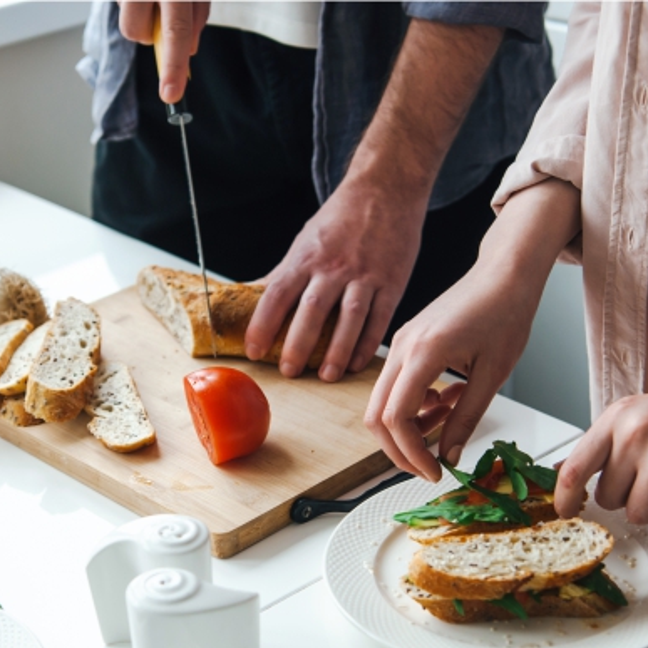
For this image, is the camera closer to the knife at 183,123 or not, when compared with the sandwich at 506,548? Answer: No.
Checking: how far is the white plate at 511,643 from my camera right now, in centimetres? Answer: About 111.1 cm.
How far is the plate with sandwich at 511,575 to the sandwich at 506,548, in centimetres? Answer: About 3.7 cm.
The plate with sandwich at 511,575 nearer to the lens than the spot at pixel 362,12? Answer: Yes.
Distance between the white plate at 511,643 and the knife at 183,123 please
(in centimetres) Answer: About 59.0 cm.
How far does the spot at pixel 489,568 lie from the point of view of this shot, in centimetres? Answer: About 113.1 cm.
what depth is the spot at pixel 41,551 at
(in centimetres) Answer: About 127.6 cm.
